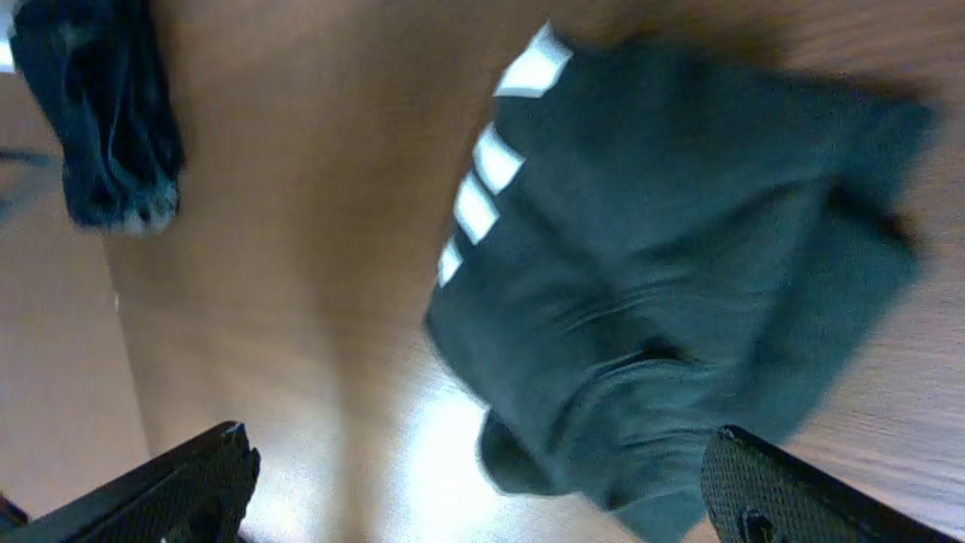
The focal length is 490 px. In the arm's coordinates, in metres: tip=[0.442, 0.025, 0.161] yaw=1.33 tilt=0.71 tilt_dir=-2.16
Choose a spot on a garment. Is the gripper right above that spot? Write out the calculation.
Garment: pixel (679, 261)
Spot straight below the gripper: (677, 313)
Offset right in the picture ≈ -0.001 m
Offset up in the picture ≈ 0.020 m
Picture right, in the arm's axes = (cos(yaw), sin(yaw)) = (cos(1.33), sin(1.33)) = (0.238, 0.971)
Picture up, in the arm's axes = (-sin(yaw), cos(yaw)) = (-0.971, 0.238)
Move = offset right * picture right + offset up * picture up = -0.001 * (0.238, 0.971) + 0.020 * (-0.971, 0.238) = (-0.020, 0.004) m
Goal = tip + move = (0.442, 0.025) + (-0.020, 0.004) = (0.422, 0.029) m
Length of the move = sqrt((-0.020)^2 + 0.004^2) = 0.02040 m
Lined up (within 0.02 m)? 0.02040 >= 0.02, so no
